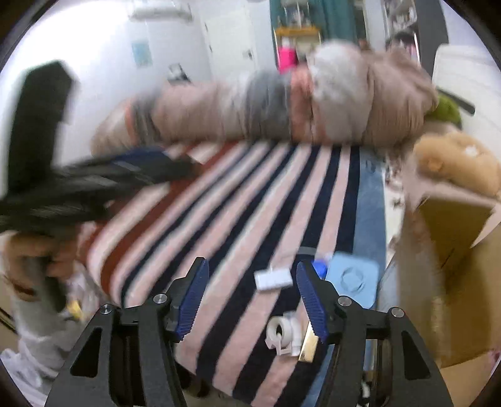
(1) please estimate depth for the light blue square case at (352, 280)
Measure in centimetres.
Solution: around 23.5 cm
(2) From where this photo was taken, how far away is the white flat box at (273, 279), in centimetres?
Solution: around 27.2 cm
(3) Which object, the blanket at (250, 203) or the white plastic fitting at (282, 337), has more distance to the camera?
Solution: the blanket
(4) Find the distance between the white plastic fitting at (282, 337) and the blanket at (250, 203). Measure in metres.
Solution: around 0.280 m
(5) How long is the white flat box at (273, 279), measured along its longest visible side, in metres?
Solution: around 0.053 m
